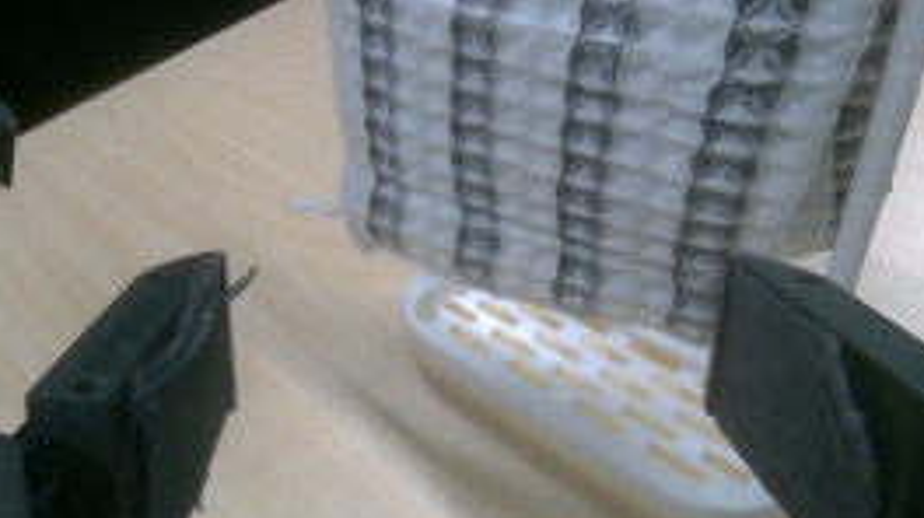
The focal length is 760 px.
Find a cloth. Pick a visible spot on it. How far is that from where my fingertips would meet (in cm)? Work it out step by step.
Where the fingertips would meet: pixel (461, 292), depth ≈ 11.2 cm
Cloth: pixel (610, 12), depth ≈ 17.1 cm
Forward = object depth − fingertip depth = 17.1 − 11.2 = 5.9 cm
Right of the fingertips ≈ 3.8 cm
Down from the fingertips ≈ -6.0 cm
Total distance = √(forward² + right² + down²) = √(5.9² + 3.8² + (-6.0)²) = 9.2 cm
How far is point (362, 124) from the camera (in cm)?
24.2
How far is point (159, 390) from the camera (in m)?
0.070
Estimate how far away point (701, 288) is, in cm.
20.9
